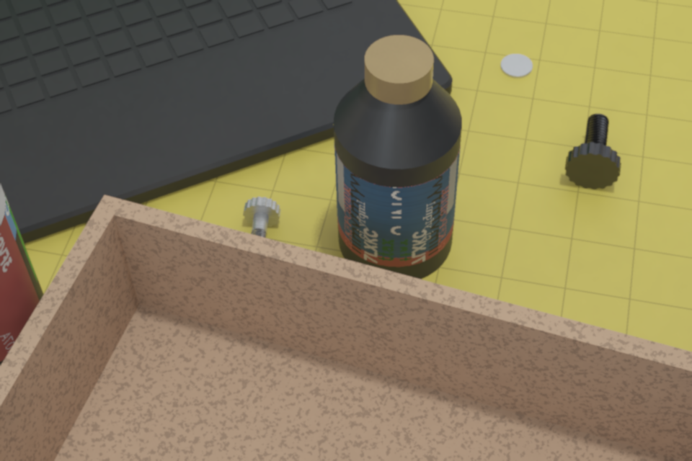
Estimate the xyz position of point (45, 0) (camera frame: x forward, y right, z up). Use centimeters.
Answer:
(71.4, -18.2, 14.0)

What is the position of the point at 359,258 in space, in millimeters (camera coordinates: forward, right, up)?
(590, 7, -14)

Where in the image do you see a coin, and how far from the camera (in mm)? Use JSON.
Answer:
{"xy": [516, 65], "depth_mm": 687}

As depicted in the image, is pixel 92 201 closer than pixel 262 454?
No

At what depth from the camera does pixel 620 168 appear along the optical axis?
2.030 ft

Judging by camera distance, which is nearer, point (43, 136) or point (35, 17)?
point (43, 136)

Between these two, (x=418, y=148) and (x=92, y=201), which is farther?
(x=92, y=201)

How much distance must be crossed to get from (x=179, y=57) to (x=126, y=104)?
0.151ft

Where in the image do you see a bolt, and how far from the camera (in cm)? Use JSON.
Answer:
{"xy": [261, 215], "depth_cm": 60.8}

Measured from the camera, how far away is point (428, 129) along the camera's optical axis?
1.716 ft

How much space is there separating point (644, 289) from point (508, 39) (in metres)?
0.19

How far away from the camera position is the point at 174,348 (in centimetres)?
57.1

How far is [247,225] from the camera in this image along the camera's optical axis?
621 millimetres

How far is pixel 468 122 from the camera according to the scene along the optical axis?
0.66 metres

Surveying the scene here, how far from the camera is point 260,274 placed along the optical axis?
0.53 m

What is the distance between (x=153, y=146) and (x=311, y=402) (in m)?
0.18

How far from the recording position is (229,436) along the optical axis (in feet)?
1.78

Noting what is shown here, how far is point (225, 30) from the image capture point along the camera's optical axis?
2.278 feet

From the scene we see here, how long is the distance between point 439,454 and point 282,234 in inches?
5.89
